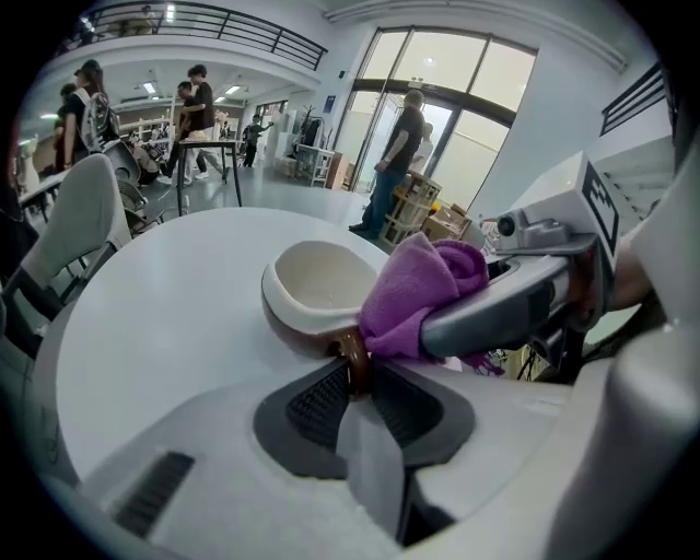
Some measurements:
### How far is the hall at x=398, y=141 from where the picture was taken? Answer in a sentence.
From the viewpoint of this photo, the hall at x=398, y=141 is 1385 millimeters away.

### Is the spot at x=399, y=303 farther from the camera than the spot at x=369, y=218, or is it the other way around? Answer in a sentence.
For the spot at x=399, y=303 versus the spot at x=369, y=218, the deeper object is the spot at x=369, y=218.

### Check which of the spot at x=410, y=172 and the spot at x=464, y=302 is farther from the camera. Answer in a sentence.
In terms of distance to the camera, between the spot at x=410, y=172 and the spot at x=464, y=302 the larger belongs to the spot at x=410, y=172.

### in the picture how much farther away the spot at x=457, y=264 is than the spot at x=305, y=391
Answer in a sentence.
Behind the spot at x=305, y=391, at a greater camera distance, sits the spot at x=457, y=264, by 26 millimeters.

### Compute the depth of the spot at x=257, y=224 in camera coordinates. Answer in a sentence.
The distance from the camera to the spot at x=257, y=224 comes out to 276 millimeters.

